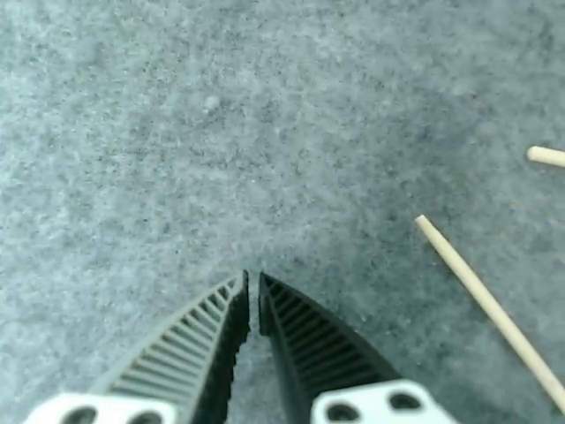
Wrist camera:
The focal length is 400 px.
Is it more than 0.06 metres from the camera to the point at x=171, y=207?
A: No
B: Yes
B
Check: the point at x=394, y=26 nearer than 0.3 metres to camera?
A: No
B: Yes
B
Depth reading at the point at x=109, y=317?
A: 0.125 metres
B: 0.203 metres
A
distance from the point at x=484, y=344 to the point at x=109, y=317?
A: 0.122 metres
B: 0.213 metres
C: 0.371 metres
A
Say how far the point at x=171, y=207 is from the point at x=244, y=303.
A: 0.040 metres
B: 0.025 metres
A
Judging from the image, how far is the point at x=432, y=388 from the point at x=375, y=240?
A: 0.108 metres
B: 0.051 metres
B
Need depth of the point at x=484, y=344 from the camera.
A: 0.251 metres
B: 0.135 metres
B
